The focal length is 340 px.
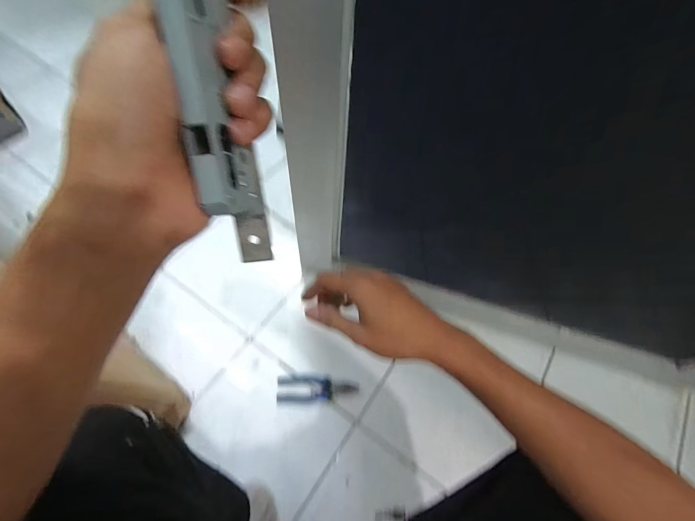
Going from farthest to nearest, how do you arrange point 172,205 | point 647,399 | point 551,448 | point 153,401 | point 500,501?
point 647,399 → point 153,401 → point 500,501 → point 551,448 → point 172,205

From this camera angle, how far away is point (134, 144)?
5.59 inches

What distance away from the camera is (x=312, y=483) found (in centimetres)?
65.7

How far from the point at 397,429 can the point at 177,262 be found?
26.06 inches

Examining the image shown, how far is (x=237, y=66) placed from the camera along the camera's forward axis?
174 mm

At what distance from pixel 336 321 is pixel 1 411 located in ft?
0.826

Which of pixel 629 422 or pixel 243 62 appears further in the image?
pixel 629 422

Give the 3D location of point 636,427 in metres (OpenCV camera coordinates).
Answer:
(0.641, 0.372, 0.755)

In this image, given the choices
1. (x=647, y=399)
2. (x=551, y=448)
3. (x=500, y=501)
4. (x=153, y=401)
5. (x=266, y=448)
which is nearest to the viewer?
(x=551, y=448)

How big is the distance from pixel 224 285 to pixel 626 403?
0.981 metres

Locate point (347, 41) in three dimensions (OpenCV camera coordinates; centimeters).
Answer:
(0.0, -24.1, 37.4)

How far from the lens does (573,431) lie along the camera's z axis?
11.59 inches

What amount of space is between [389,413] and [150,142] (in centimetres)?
71.4

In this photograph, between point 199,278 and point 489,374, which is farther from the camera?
point 199,278

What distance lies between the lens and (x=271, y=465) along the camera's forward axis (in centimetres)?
66.8

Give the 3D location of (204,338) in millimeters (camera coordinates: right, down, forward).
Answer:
(-330, 181, 784)

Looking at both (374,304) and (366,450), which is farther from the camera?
(366,450)

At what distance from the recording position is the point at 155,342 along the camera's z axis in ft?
2.501

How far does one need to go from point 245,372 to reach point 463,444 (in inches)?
18.86

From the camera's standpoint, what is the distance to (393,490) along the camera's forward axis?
65.5 centimetres

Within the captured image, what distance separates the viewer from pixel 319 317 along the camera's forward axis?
0.368m

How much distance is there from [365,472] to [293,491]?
143mm

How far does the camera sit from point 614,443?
28.5cm
